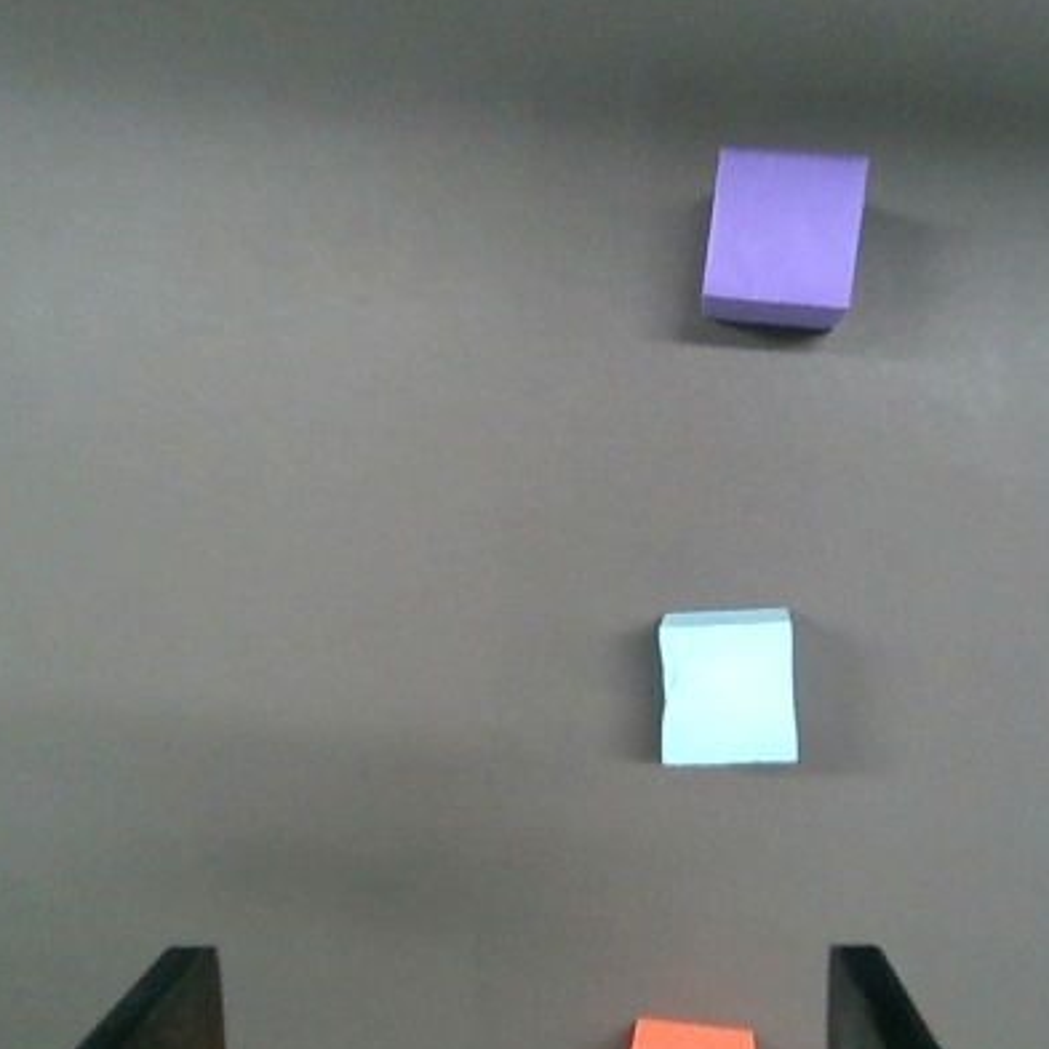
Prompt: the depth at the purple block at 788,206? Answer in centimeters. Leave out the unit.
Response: 42.2

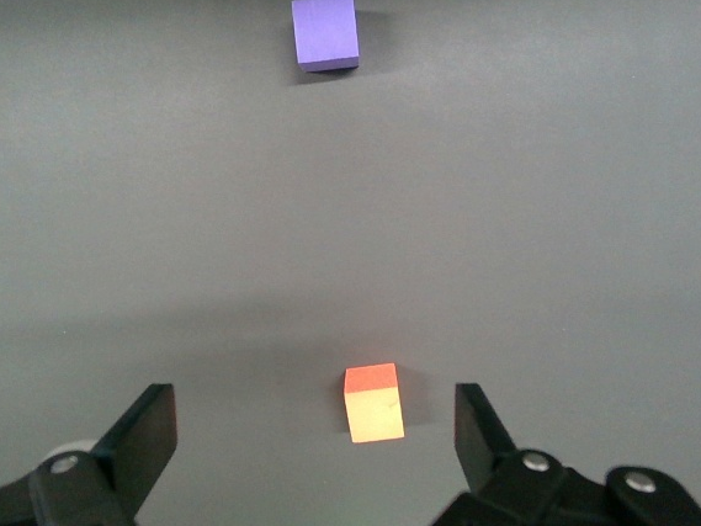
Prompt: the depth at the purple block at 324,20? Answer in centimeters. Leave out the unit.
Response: 46.3

